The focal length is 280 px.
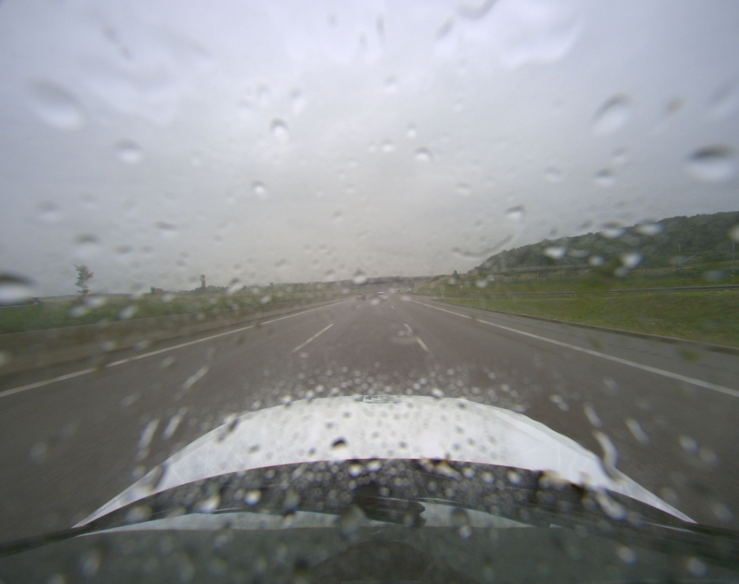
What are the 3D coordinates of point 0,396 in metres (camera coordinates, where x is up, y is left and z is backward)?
(-1.62, 5.79, -4.28)

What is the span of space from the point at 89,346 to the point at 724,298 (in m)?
20.1

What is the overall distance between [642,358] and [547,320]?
338 inches

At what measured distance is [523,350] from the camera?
6.97m

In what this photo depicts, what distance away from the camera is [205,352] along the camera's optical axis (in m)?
7.42

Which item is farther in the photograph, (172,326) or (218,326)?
(218,326)

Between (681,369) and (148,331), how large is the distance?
522 inches

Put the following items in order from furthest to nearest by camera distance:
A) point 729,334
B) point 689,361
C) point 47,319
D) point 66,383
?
point 729,334 → point 47,319 → point 689,361 → point 66,383

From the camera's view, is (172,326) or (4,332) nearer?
(4,332)

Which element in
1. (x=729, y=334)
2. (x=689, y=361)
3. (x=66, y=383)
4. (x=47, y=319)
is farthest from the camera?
(x=729, y=334)

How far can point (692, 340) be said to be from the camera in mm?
7560

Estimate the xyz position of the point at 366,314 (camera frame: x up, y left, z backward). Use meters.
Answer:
(-1.60, 0.52, -18.49)

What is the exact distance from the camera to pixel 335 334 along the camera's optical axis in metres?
10.0

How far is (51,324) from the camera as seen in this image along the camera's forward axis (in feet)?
20.9

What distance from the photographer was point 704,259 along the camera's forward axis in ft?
72.5

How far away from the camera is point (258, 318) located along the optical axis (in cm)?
1609

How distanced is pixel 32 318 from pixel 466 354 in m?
9.98

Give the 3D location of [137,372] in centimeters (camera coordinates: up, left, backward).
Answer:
(-162, 471, -549)

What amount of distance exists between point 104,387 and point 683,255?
36250 mm

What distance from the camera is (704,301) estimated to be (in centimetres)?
1061

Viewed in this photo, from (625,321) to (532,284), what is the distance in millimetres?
33545

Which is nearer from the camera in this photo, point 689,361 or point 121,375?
point 121,375

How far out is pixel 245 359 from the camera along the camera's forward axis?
644 centimetres
